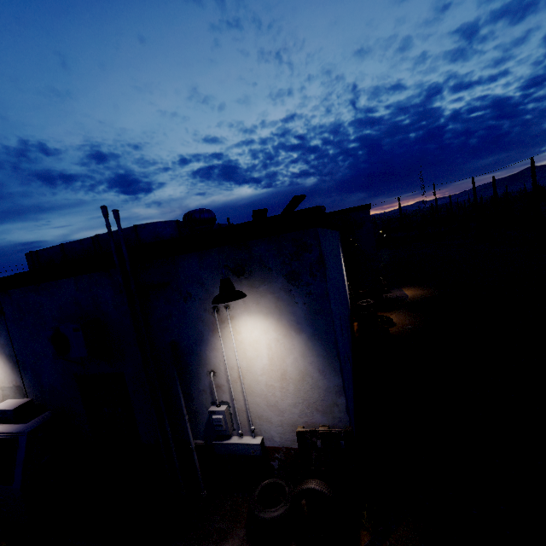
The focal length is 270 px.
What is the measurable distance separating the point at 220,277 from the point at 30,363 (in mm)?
4584

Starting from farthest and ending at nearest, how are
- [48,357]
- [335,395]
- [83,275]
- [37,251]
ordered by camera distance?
[37,251] > [48,357] > [83,275] > [335,395]

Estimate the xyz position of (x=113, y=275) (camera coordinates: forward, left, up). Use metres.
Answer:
(4.56, 2.66, -0.05)

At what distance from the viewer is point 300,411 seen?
158 inches

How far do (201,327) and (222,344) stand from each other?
1.41ft

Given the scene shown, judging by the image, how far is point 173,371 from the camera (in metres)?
4.36

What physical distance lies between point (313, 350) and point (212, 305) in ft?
5.34

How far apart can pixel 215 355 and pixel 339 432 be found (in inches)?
82.2

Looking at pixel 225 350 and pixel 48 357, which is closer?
pixel 225 350

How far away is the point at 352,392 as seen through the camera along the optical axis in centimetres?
512

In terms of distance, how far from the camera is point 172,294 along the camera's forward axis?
4312mm

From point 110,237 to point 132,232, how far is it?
127 cm

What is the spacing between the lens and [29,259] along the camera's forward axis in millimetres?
6387

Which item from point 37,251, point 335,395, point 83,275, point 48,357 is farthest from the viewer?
point 37,251

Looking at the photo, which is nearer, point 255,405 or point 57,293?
point 255,405

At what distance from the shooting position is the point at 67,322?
193 inches

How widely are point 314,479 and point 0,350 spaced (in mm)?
6526

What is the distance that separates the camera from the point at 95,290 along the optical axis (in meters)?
4.71

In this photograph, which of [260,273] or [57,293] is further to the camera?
[57,293]

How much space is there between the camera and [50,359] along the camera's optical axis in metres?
5.23

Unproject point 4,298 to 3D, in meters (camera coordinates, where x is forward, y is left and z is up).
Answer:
(5.32, 5.23, -0.49)

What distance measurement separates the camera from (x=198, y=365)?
14.4ft

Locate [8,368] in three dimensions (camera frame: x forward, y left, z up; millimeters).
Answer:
(5594, 5428, -1949)
